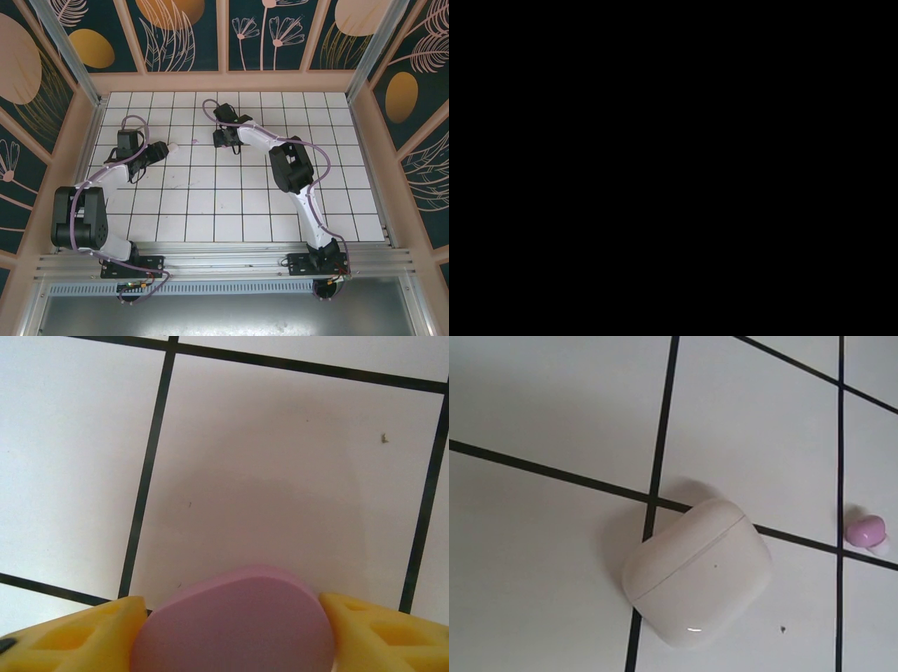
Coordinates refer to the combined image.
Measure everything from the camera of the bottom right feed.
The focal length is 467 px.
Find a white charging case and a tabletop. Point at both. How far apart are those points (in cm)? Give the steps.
White charging case: at (697, 572), depth ≈ 17.2 cm
Tabletop: at (491, 537), depth ≈ 16.0 cm
Gap in the image plane ≈ 7.2 cm
Depth gap = 17.2 - 16.0 = 1.2 cm
Total distance = √(gap in the image plane² + depth gap²) = √(7.2² + 1.2²) = 7.3 cm
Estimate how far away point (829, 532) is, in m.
0.234
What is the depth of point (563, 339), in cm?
18.9
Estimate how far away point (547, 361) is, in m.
0.184
